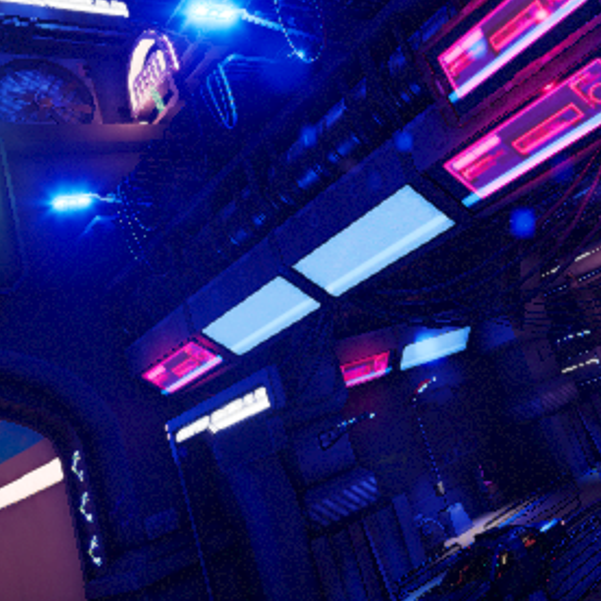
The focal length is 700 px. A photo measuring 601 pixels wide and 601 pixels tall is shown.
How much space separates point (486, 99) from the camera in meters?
10.8

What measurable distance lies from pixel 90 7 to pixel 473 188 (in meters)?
22.9

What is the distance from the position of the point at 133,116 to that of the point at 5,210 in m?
7.92

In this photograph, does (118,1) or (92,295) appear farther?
(118,1)

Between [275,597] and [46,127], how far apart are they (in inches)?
669

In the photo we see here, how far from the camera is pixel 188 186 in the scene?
18863mm

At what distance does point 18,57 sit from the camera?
95.1 feet

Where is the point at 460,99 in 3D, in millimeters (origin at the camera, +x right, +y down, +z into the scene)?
(2726, -3446, 11280)

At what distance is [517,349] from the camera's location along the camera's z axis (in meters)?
32.4

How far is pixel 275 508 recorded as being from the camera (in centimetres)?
2309

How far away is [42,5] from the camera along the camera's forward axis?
93.6 feet

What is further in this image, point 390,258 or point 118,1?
point 118,1

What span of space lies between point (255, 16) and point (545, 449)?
25.1m

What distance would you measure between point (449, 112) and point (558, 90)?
6.51 feet

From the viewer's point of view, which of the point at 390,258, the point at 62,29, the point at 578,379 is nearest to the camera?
the point at 390,258

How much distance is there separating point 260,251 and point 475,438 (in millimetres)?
19407

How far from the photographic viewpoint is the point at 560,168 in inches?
454

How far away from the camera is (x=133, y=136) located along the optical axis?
2751cm

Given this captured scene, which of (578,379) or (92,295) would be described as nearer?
(92,295)

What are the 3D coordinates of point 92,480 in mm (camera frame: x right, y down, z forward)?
(-6359, 5526, 26392)

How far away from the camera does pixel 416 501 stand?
3040 centimetres

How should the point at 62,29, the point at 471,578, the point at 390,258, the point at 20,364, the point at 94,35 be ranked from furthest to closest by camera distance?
the point at 94,35
the point at 62,29
the point at 20,364
the point at 471,578
the point at 390,258

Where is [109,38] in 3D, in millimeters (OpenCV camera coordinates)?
(-8055, -11597, 31322)
